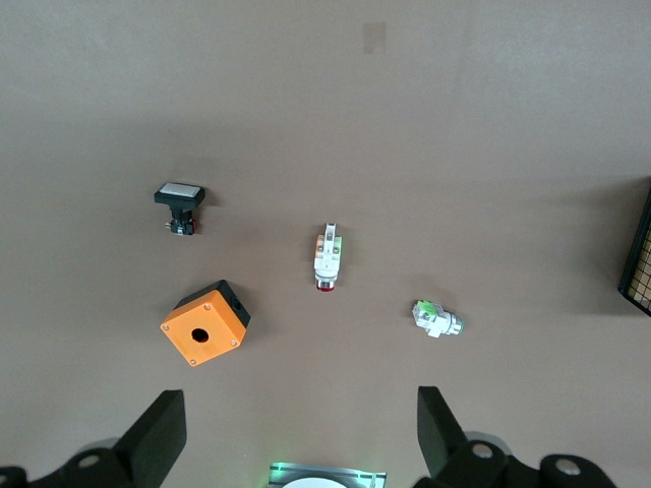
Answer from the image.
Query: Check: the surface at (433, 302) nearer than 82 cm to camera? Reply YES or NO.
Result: YES
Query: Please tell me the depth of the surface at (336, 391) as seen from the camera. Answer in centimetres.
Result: It's about 59.9 cm away.
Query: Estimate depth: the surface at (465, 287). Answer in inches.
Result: 20.5 in.
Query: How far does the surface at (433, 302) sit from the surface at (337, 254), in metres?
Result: That's roughly 0.157 m.
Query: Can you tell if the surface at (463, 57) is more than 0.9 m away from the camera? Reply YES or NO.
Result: NO
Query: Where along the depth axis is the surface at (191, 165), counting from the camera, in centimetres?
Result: Looks like 47.3 cm.
